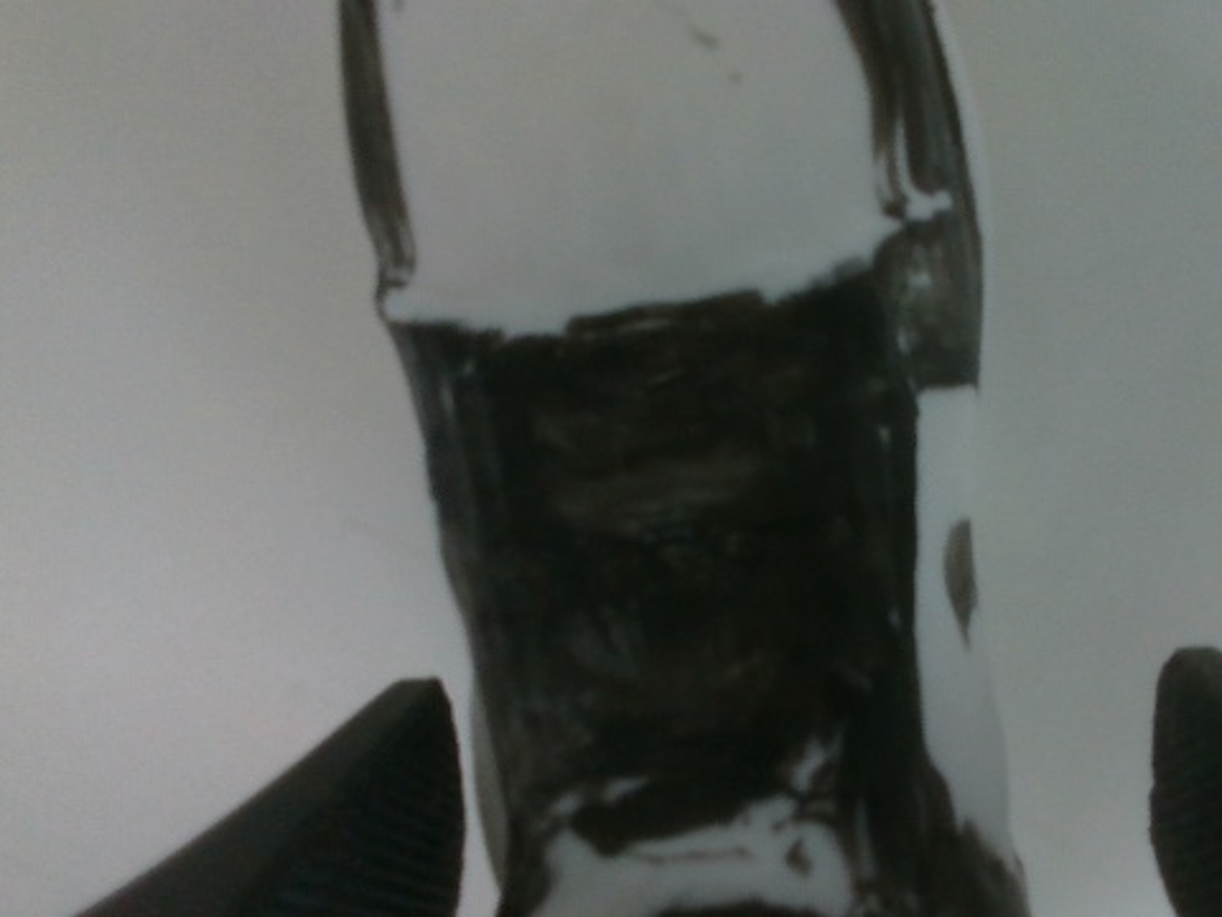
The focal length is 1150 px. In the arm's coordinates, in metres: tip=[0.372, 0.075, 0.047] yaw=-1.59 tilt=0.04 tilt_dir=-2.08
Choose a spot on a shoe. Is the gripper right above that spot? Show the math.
Shoe: at (701, 485)
Going straight down, the gripper lands at: (800, 638)
Error right in the image ≈ -0.009 m
Error up in the image ≈ 0.042 m
Image right, in the arm's axes = (cos(yaw), sin(yaw)) = (cos(-1.59), sin(-1.59)) = (-0.019, -1.000)
Image up, in the arm's axes = (-sin(yaw), cos(yaw)) = (1.000, -0.019)
Move = error right × image right + error up × image up = -0.009 × (-0.019, -1.000) + 0.042 × (1.000, -0.019) = (0.042, 0.008) m
New position = tip + move = (0.372, 0.075) + (0.042, 0.008) = (0.414, 0.083) m
Length of the move = √(0.042² + 0.008²) = 0.043 m
Lined up (within 0.02 m)? 0.043 ≥ 0.02, so no
